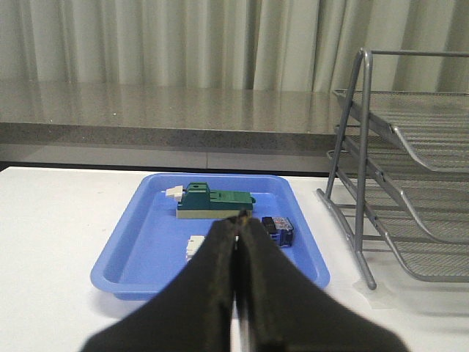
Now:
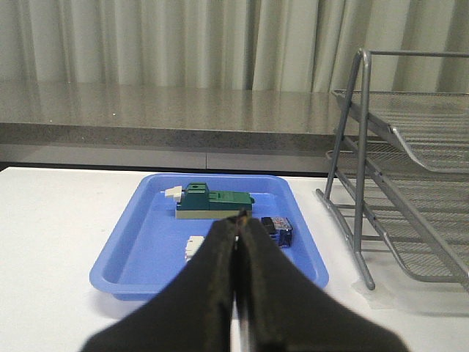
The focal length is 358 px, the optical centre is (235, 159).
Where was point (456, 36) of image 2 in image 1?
[457, 36]
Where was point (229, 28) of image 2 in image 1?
[230, 28]
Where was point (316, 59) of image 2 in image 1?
[316, 59]
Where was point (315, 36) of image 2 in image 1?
[316, 36]
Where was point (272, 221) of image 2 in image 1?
[273, 221]
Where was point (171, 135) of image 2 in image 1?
[171, 135]
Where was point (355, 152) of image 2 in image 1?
[356, 152]
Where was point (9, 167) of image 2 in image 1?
[9, 167]
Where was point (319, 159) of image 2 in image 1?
[320, 159]
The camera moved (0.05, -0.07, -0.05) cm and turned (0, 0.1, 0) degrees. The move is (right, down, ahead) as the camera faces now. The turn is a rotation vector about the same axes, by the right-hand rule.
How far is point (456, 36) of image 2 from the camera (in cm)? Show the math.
In image 1: (457, 36)
Lens distortion: small
With the camera's turn undone = (457, 36) rotated by (0, -0.1, 0) degrees = (456, 36)
Parallax in x = 456 - 456 = 0 px, too small to triangulate
Depth by eye ≈ 122.7 cm
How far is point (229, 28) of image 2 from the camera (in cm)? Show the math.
In image 1: (230, 28)
Lens distortion: small
With the camera's turn undone = (230, 28) rotated by (0, -0.1, 0) degrees = (229, 28)
Parallax in x = 229 - 229 = 0 px, too small to triangulate
Depth by eye ≈ 124.7 cm
